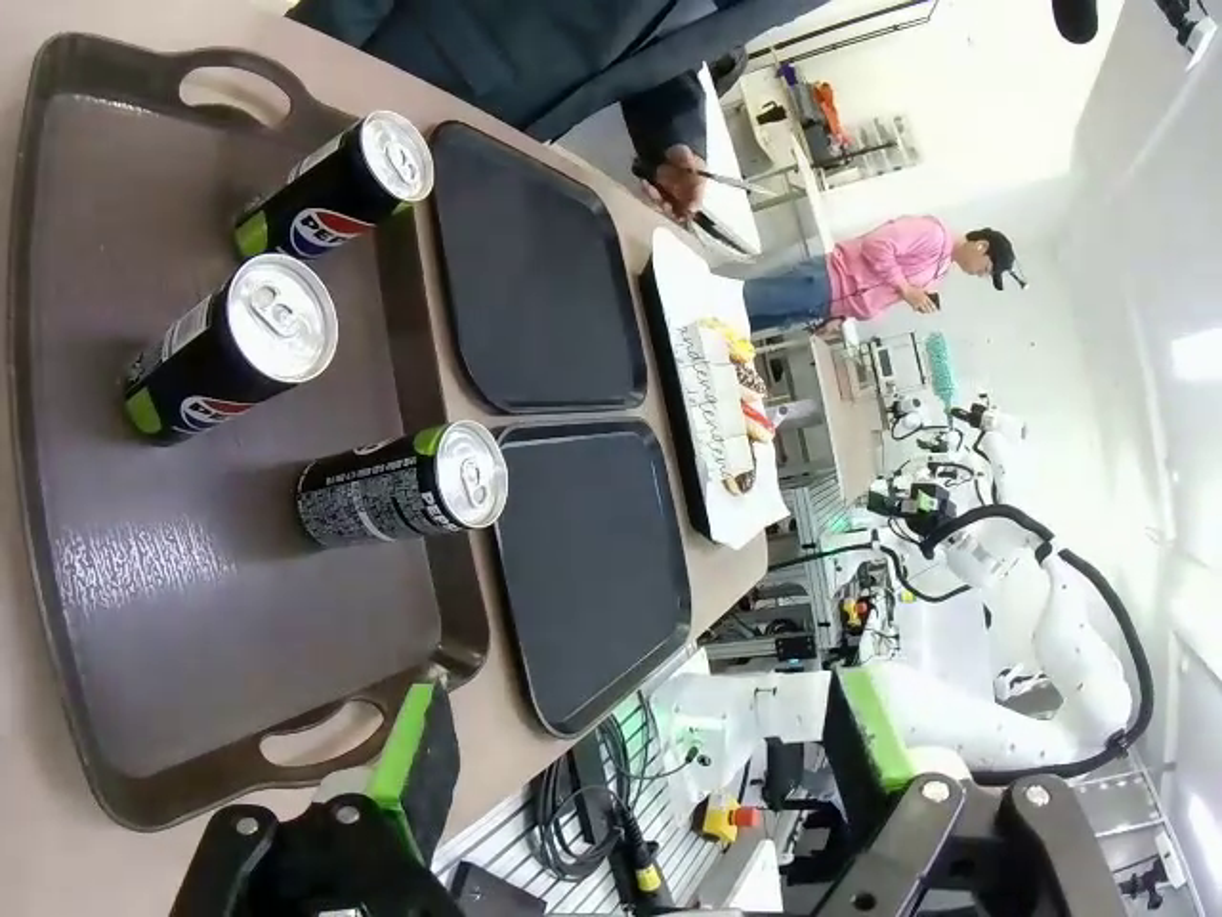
<question>Could you work out the distance between the drink can at pixel (434, 482) and the brown tray at pixel (205, 631) in metres? Tell me briefly.</question>
<answer>Just about 0.142 meters.</answer>
<question>the drink can at pixel (434, 482), width
[metres] Tell me briefly.</question>
<answer>That'd be about 0.047 meters.</answer>
<question>Please tell me the depth of the brown tray as seen from the camera. [metres] Tell me briefly.</question>
<answer>Somewhere near 0.292 meters.</answer>
